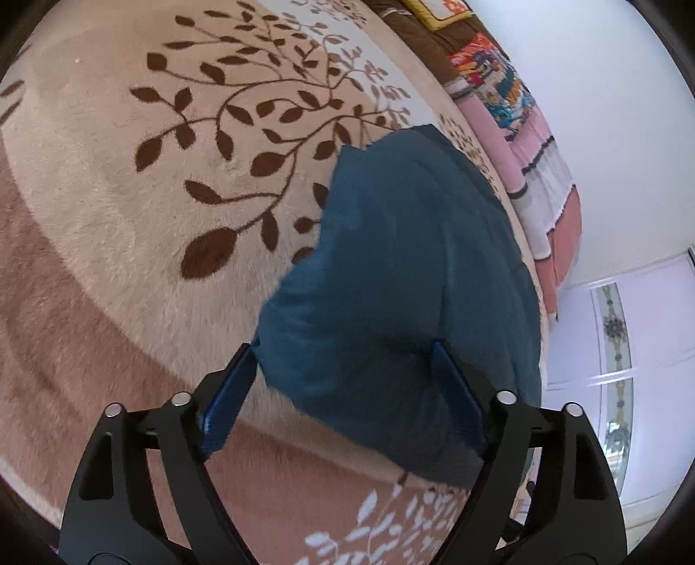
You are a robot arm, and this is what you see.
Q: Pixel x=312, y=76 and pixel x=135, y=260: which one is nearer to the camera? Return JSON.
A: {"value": "pixel x=135, y=260"}
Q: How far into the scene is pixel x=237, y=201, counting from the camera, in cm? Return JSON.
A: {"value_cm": 14.1}
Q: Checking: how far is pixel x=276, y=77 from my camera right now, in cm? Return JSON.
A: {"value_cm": 17.8}
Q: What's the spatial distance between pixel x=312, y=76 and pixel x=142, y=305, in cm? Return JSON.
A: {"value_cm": 25.4}
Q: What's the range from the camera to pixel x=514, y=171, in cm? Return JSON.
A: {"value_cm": 73.1}
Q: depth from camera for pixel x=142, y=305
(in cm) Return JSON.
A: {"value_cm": 9.7}
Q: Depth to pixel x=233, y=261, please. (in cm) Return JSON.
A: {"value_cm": 13.4}
